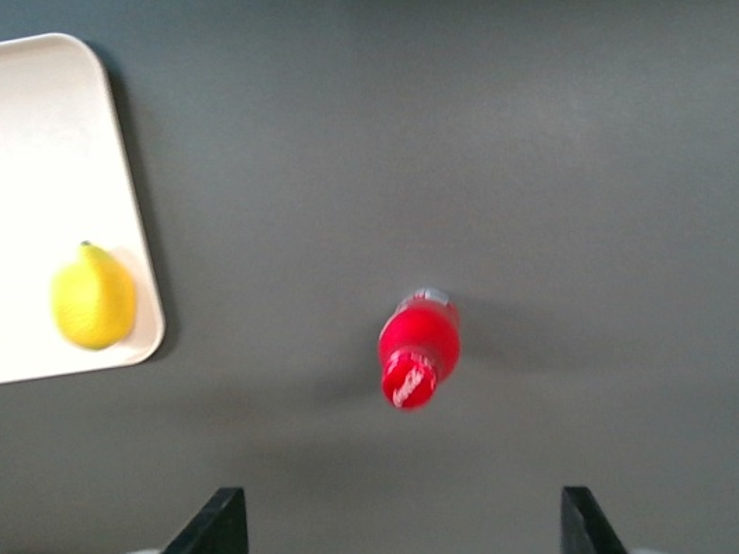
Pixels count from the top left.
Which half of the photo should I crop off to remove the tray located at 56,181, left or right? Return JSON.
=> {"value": "left"}
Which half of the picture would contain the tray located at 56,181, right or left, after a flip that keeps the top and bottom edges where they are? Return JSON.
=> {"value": "right"}
